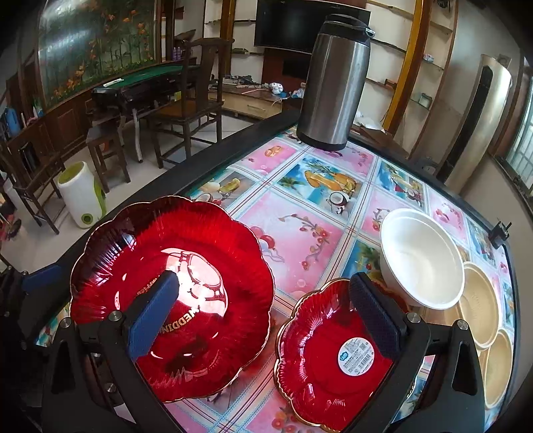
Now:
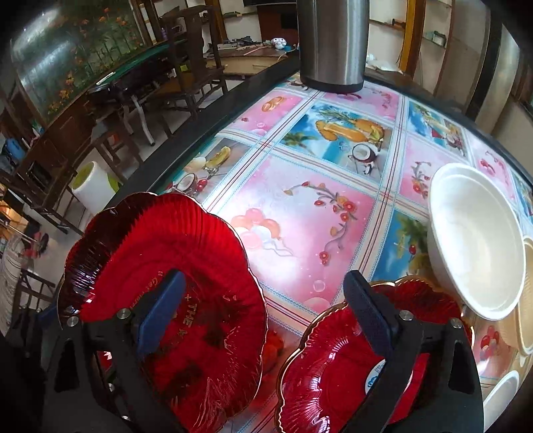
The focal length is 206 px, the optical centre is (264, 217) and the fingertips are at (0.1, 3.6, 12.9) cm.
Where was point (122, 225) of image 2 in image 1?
[151, 219]
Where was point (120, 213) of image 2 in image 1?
[152, 209]
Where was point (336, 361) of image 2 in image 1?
[314, 337]
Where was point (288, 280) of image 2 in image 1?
[280, 277]
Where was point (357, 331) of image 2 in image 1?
[329, 314]
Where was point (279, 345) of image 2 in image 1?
[272, 323]
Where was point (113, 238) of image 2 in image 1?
[138, 228]
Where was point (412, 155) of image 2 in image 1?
[375, 203]
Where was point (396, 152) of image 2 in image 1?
[363, 200]
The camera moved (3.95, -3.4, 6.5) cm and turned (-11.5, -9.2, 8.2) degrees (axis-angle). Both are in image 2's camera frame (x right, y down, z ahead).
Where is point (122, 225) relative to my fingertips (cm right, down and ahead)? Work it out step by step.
Same point in image 1: (151, 219)
Lens distortion: too large to triangulate
Depth by eye ≈ 16.6 cm
Right of the camera ≈ -13.7 cm
Down from the camera ≈ 0.8 cm
From the fingertips = (right, down, depth) − fingertips = (-13.7, 0.8, 16.6) − (0.1, 3.6, 12.9) = (-13.8, -2.8, 3.7) cm
Between the fingers? no
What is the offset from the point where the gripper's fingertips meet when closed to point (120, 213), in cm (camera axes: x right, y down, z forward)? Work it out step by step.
Same point in image 1: (152, 209)
Lens distortion: too large to triangulate
Depth by eye ≈ 15.6 cm
Right of the camera ≈ -13.2 cm
Down from the camera ≈ -0.4 cm
From the fingertips = (right, down, depth) − fingertips = (-13.2, -0.4, 15.6) − (0.1, 3.6, 12.9) = (-13.3, -4.0, 2.7) cm
Between the fingers? no
